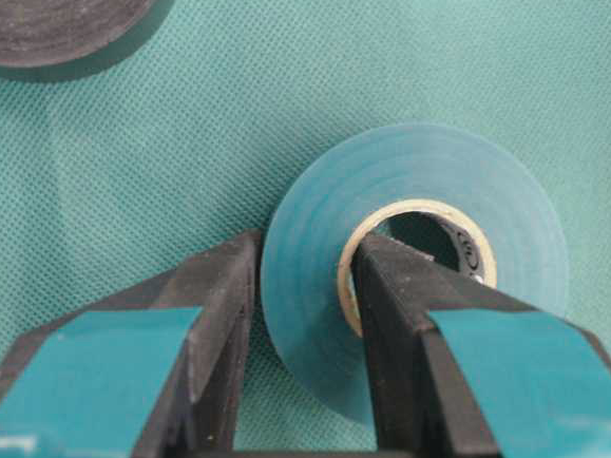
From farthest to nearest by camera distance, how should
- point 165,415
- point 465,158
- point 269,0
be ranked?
point 269,0
point 465,158
point 165,415

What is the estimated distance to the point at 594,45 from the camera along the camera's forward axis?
181 millimetres

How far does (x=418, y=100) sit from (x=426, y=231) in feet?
0.111

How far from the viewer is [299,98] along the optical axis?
169mm

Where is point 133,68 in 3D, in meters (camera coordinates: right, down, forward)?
(-0.042, -0.039, 0.162)

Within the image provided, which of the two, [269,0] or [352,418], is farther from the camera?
[269,0]

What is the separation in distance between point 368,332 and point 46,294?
0.079 metres

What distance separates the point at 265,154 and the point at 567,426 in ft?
0.364

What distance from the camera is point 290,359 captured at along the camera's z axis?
0.144 m

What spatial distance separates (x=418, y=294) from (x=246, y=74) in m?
0.084

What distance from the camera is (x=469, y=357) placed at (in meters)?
0.084

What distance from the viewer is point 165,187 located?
0.163m

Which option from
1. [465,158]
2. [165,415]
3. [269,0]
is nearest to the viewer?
[165,415]

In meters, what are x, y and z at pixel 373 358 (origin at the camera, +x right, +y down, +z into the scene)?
(0.013, 0.025, 0.130)

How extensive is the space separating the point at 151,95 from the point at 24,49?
0.104ft

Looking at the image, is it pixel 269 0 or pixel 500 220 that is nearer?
pixel 500 220

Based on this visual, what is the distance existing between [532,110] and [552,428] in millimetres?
125

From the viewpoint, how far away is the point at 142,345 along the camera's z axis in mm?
86

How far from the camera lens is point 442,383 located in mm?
79

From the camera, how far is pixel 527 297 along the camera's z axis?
147 millimetres

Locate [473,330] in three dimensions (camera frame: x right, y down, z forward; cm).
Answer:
(2.2, 1.3, 8.9)

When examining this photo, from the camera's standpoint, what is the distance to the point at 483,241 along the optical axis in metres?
0.145

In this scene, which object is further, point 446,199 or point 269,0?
point 269,0
